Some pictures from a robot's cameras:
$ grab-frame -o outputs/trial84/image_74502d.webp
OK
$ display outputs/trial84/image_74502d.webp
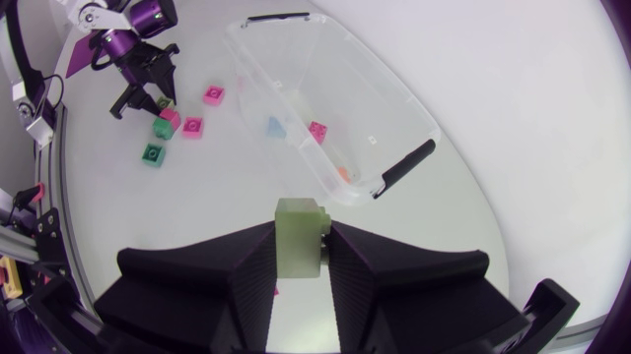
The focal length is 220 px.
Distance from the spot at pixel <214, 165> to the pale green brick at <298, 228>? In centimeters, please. 29.2 centimetres
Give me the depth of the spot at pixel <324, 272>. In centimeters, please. 31.4 centimetres
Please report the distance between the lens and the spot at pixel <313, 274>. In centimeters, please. 9.4 centimetres
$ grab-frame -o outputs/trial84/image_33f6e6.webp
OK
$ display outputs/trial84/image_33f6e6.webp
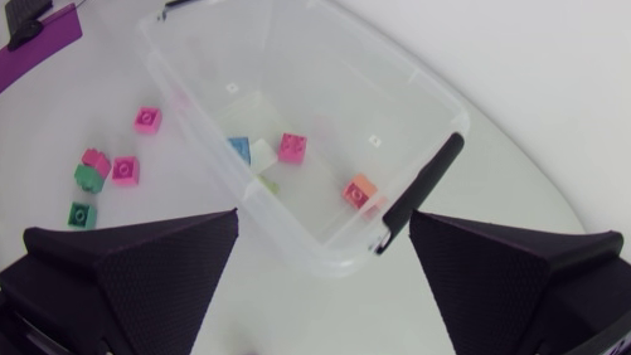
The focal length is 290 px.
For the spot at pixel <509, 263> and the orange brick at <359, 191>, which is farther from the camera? The orange brick at <359, 191>
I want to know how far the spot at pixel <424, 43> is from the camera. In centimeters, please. 53.0 centimetres
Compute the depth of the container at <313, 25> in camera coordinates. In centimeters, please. 28.5 centimetres
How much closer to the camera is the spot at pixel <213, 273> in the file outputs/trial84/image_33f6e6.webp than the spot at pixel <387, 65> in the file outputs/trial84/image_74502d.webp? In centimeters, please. 53.7 centimetres
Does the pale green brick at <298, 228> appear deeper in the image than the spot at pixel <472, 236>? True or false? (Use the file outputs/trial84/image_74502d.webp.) False
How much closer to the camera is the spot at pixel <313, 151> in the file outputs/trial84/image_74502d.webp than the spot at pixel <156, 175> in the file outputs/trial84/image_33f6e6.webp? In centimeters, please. 13.2 centimetres
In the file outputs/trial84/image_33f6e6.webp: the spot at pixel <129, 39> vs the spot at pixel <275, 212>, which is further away The spot at pixel <129, 39>
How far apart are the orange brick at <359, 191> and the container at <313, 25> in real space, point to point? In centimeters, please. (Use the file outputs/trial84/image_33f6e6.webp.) 20.0 centimetres
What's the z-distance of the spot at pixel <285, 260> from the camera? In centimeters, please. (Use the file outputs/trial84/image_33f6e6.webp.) 31.2 centimetres
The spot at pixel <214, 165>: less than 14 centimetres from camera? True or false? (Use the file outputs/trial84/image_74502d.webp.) False
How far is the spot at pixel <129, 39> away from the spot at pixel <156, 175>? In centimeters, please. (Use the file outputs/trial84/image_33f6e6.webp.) 32.8 centimetres
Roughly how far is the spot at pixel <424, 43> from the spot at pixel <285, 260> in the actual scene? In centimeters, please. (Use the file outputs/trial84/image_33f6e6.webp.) 51.0 centimetres
